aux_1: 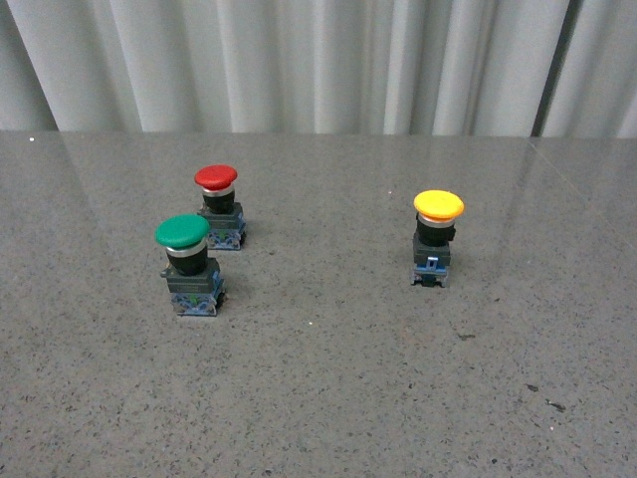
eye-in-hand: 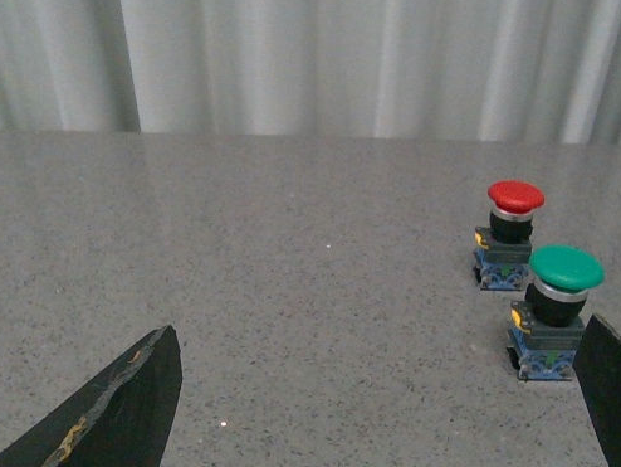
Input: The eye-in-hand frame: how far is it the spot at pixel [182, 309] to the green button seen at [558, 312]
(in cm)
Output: 24.2
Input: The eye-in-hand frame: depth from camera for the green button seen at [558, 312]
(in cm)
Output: 26.8
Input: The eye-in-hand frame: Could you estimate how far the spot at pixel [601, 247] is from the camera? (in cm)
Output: 42.6
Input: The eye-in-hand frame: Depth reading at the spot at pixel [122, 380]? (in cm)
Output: 8.0
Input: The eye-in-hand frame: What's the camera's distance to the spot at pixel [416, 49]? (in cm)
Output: 62.7
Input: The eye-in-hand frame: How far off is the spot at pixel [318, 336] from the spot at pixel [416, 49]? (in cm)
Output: 44.1
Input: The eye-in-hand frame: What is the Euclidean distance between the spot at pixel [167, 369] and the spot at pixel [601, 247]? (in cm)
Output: 43.5
